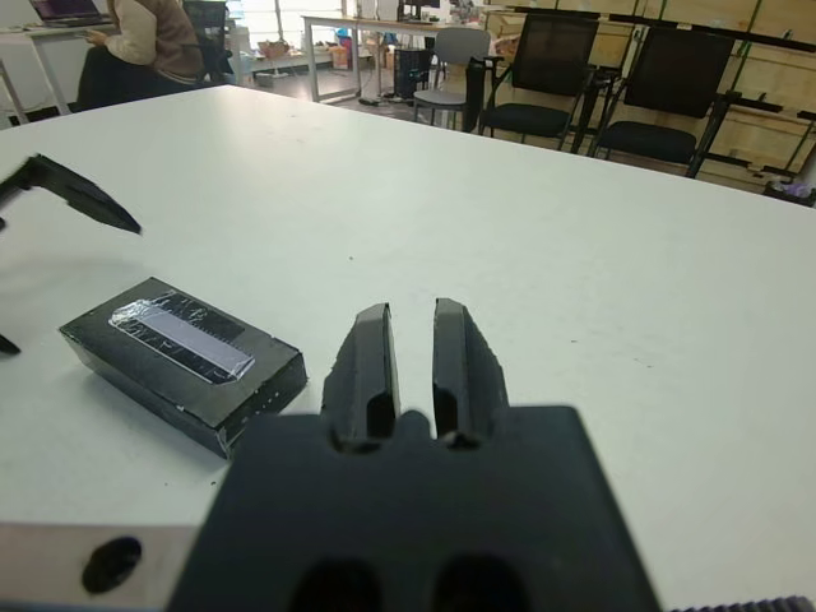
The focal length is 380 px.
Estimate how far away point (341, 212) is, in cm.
37.5
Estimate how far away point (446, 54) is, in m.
2.480
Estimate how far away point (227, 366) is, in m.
0.185
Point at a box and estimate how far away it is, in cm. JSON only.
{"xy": [205, 370], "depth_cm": 18.4}
